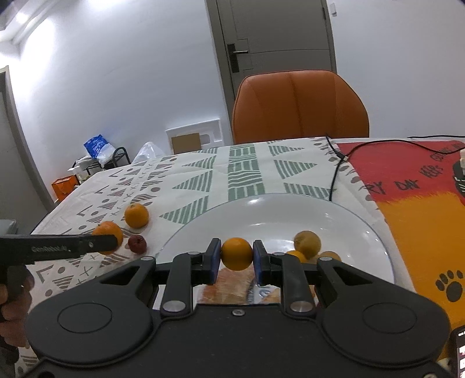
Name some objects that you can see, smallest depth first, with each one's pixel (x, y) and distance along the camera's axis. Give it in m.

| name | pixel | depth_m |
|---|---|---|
| brown round fruit | [307, 242] | 0.188 |
| white plate | [275, 219] | 0.234 |
| brown round fruit | [137, 244] | 0.243 |
| orange leather chair | [296, 104] | 0.695 |
| gray door | [260, 36] | 1.274 |
| clear plastic bag | [149, 151] | 1.595 |
| blue plastic package | [94, 145] | 1.605 |
| brown cardboard box | [180, 144] | 1.700 |
| orange box | [62, 187] | 1.894 |

